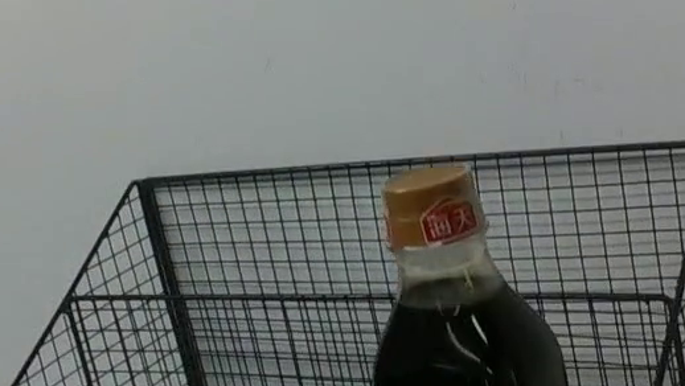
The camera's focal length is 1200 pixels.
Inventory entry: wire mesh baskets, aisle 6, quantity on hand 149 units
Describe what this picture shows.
A bottle of dark liquid with a golden-brown cap stands in front of a black wire mesh rack against a plain pale wall.
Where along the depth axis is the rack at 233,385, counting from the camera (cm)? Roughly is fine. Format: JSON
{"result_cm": 79}
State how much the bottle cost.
The photo can't tell me what the bottle cost.
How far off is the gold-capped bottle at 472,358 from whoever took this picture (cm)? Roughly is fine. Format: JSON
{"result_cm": 41}
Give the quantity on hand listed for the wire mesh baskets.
149 units
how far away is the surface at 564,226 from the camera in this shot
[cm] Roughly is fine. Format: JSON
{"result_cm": 64}
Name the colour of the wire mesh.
Black
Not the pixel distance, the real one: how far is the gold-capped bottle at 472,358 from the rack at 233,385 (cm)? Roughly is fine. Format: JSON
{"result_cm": 40}
